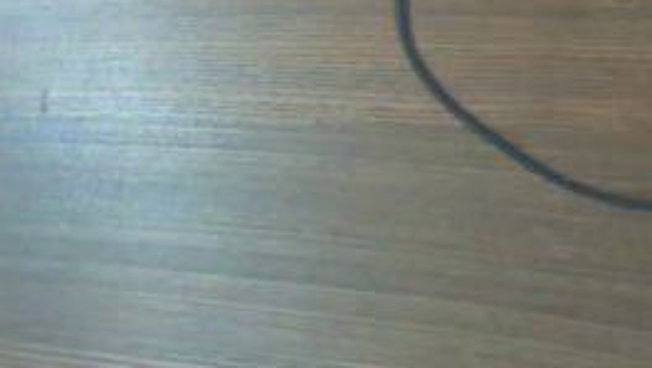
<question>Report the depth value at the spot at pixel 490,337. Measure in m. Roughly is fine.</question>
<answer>Maybe 0.38 meters.</answer>
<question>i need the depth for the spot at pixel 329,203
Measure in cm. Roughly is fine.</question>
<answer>The spot at pixel 329,203 sits about 40 centimeters away.</answer>
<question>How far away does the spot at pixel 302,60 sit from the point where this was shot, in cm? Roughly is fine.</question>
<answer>The spot at pixel 302,60 sits about 40 centimeters away.</answer>
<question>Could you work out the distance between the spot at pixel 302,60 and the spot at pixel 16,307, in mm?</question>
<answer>Roughly 213 millimeters in a straight line.</answer>
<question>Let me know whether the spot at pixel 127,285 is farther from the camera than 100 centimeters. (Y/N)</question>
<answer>N</answer>
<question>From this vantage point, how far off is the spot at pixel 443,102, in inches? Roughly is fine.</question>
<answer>The camera is 15 inches from the spot at pixel 443,102.</answer>
